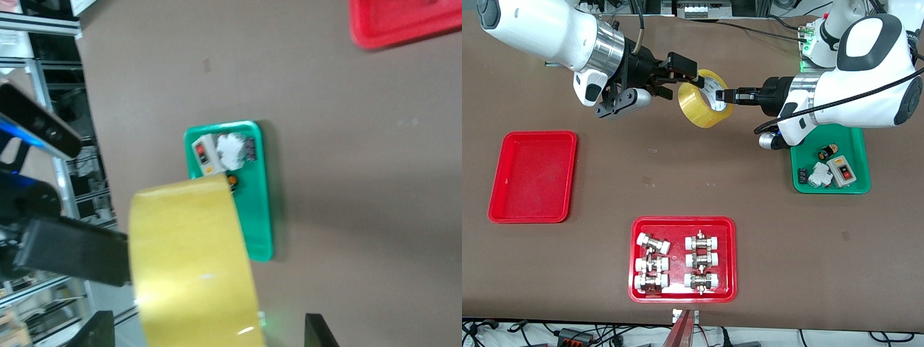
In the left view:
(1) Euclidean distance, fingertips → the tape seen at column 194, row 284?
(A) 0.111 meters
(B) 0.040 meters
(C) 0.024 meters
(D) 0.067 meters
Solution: B
